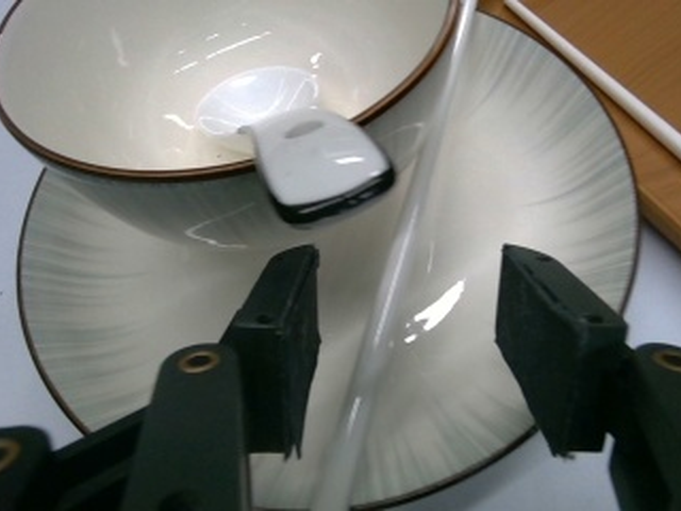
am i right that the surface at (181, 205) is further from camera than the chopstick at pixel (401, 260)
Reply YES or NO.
NO

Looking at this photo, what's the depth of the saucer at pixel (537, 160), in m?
0.152 m

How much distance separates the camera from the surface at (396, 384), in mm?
130 mm

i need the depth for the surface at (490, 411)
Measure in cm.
11.1 cm

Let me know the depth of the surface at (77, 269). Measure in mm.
147 mm

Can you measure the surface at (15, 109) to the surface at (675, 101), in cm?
21.2 cm

